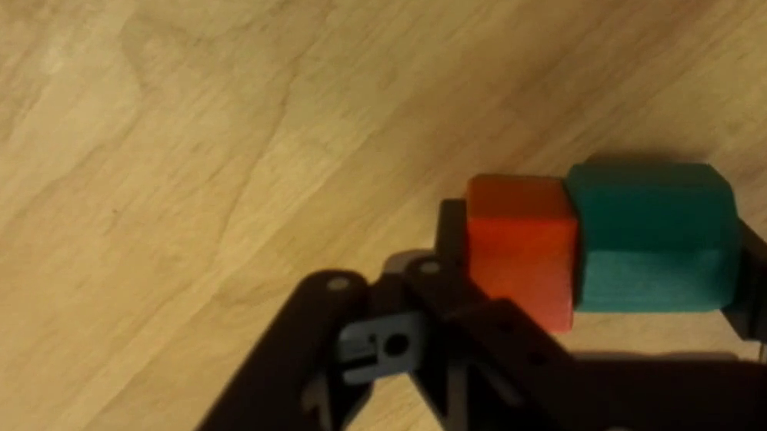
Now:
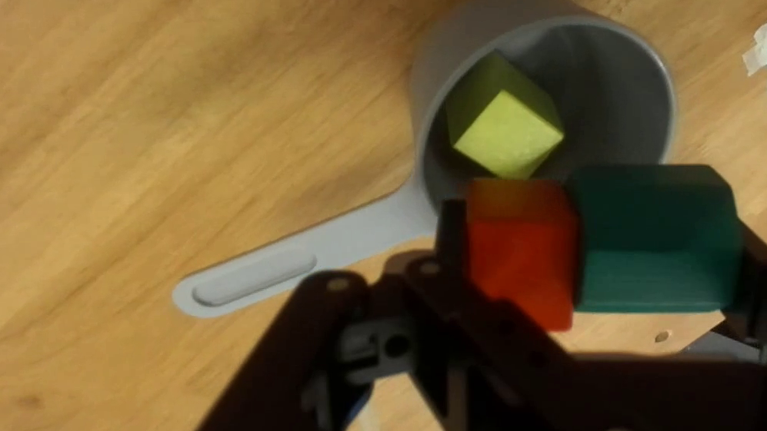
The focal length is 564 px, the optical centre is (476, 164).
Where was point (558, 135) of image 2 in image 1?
out of view
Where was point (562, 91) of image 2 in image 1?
out of view
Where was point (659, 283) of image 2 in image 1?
moved
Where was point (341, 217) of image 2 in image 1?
out of view
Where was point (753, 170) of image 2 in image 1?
out of view
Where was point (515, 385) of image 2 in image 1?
on the gripper
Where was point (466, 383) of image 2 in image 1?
on the gripper
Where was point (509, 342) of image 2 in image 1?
on the gripper
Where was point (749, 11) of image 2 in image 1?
out of view
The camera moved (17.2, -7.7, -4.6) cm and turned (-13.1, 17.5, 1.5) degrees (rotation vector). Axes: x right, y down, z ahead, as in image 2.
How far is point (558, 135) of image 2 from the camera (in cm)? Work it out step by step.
Match in image 1: out of view, so can't triangulate
Depth by eye ≈ 20.6 cm
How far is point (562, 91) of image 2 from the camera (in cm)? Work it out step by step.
Match in image 1: out of view, so can't triangulate
Depth by eye ≈ 22.8 cm
